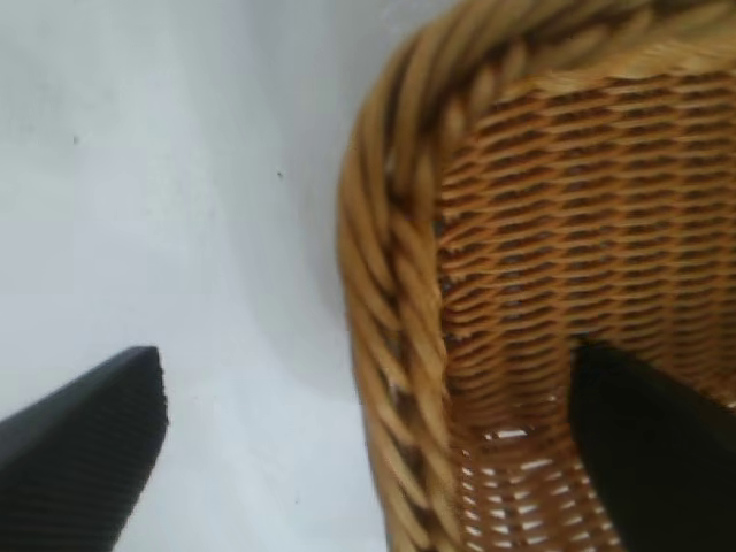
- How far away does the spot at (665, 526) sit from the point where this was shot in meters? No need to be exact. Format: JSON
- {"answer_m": 0.09}
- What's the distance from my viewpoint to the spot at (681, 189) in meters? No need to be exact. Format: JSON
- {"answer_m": 0.19}
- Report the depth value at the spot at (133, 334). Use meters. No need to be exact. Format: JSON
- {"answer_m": 0.18}
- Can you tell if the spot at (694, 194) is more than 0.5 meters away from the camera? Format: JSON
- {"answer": false}
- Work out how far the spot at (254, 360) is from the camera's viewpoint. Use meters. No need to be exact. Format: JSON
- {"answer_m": 0.19}
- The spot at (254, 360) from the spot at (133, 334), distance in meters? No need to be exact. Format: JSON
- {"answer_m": 0.04}
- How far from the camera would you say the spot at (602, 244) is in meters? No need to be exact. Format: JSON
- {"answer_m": 0.19}
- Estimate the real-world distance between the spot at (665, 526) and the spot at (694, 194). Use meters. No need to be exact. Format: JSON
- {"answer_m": 0.14}
